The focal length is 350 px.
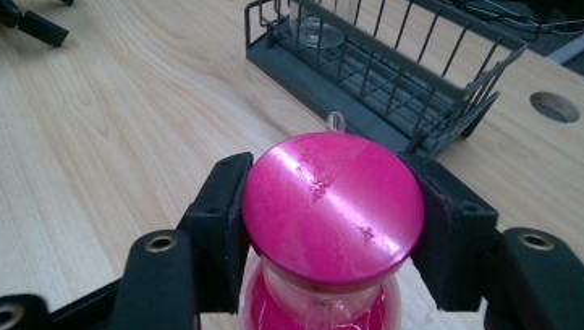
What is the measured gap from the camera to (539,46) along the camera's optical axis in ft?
5.326

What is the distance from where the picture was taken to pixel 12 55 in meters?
0.371

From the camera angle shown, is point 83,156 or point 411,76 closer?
point 83,156

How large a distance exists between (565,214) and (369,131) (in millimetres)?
171

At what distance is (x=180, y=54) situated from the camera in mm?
390

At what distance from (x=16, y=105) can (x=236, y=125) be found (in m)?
0.208

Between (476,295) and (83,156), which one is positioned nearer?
(476,295)

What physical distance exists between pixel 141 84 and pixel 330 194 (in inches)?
13.26

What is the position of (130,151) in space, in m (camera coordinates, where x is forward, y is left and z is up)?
(0.300, 0.139, 0.012)

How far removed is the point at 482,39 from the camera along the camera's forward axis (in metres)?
0.452

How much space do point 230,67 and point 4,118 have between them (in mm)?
215

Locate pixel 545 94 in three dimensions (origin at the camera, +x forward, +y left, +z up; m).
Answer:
(0.390, -0.285, 0.079)

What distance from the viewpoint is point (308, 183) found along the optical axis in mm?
73

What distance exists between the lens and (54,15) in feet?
1.394

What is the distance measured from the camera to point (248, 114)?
337mm

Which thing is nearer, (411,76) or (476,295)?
(476,295)

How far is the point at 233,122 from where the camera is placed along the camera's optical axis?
0.328 metres

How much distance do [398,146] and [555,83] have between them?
0.249m

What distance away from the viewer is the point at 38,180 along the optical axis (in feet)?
0.905

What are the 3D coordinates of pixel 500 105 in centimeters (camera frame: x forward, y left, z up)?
(36.9, -22.1, 6.3)

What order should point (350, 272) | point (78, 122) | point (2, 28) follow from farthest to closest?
point (2, 28) → point (78, 122) → point (350, 272)

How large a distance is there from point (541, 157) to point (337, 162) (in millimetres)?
333

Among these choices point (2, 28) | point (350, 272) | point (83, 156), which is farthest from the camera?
point (2, 28)
